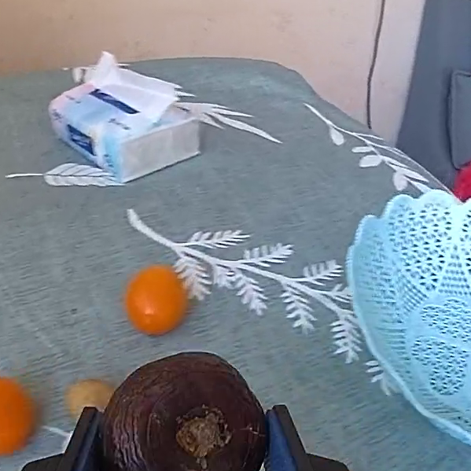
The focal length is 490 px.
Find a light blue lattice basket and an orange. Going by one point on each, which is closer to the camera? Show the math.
Light blue lattice basket: pixel (440, 271), depth ≈ 33.2 cm
Orange: pixel (156, 299), depth ≈ 28.6 cm
Comparison: 28.6 < 33.2
Answer: orange
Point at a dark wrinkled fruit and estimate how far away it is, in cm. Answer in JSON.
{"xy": [182, 428], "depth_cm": 10.4}
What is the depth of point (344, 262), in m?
0.359
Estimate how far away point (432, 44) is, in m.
1.304
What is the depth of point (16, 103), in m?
0.496
